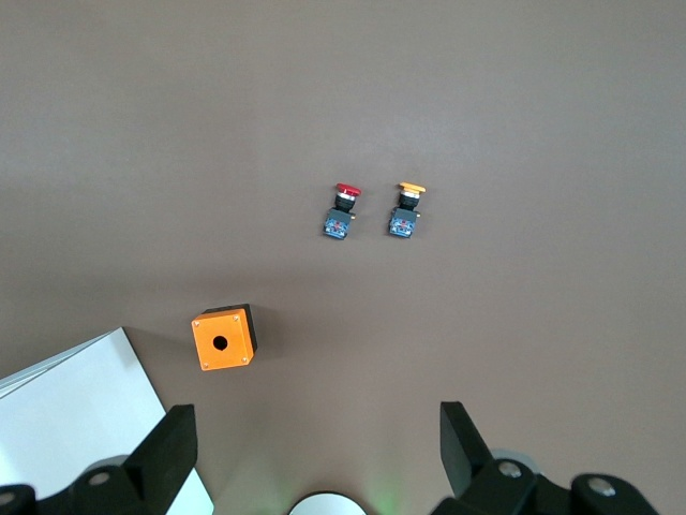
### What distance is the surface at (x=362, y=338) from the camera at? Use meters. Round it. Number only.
0.66

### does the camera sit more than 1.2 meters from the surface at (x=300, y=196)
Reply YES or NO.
NO.

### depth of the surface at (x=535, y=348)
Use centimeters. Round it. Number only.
66

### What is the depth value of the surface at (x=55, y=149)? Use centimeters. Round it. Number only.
62

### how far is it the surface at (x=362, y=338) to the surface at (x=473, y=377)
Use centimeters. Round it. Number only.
19

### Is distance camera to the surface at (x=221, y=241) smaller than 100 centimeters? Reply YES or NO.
YES.

